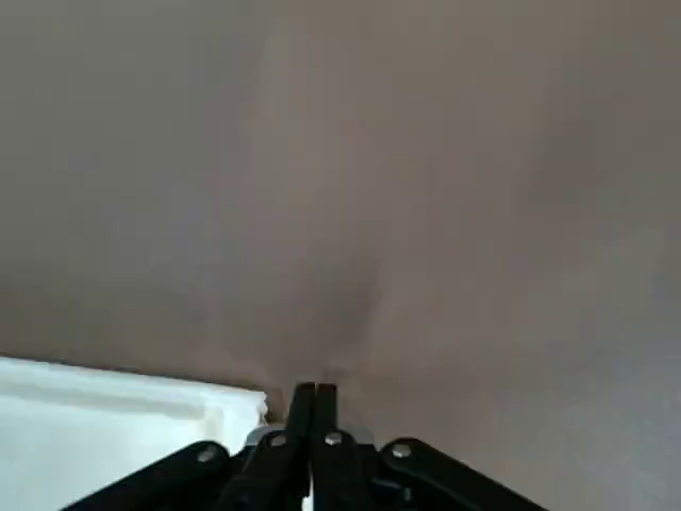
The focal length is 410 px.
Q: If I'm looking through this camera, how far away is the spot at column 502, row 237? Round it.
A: about 6 in
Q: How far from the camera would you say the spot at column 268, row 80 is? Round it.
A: about 6 in
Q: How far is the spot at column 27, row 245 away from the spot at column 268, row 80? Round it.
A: about 5 in
